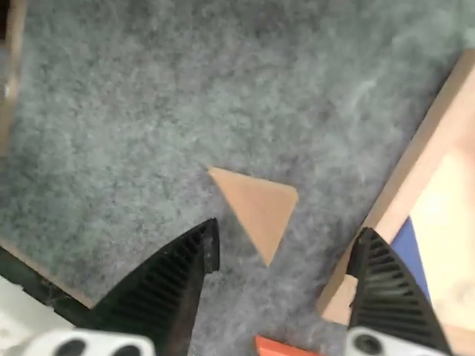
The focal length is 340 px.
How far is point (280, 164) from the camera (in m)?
0.138
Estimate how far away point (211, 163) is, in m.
0.134
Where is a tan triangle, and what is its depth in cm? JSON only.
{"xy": [263, 204], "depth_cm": 14.4}
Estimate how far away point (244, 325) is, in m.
0.168
